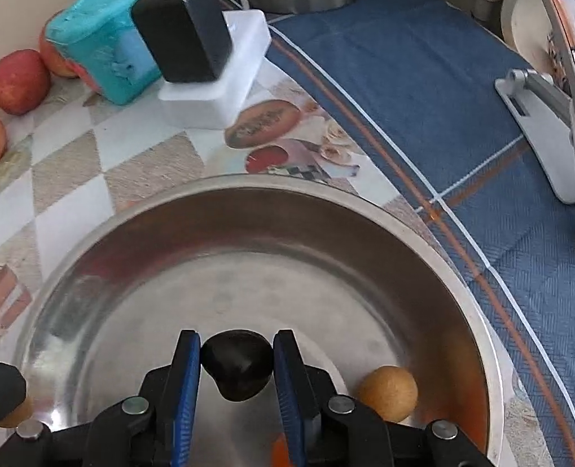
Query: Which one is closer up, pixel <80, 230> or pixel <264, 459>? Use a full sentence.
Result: Comparing pixel <80, 230> with pixel <264, 459>, the nearer to the camera is pixel <264, 459>.
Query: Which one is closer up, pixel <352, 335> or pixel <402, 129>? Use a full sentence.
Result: Comparing pixel <352, 335> with pixel <402, 129>, the nearer to the camera is pixel <352, 335>.
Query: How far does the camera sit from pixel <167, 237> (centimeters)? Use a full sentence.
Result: The camera's distance to pixel <167, 237> comes out to 16.9 cm.
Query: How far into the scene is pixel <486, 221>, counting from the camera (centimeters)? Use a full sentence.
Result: The camera's distance to pixel <486, 221> comes out to 17.3 cm.
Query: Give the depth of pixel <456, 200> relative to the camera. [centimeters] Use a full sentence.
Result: The distance between the lens and pixel <456, 200> is 18.0 cm.
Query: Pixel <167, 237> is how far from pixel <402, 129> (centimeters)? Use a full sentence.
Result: The distance separating pixel <402, 129> and pixel <167, 237> is roughly 15.5 cm.
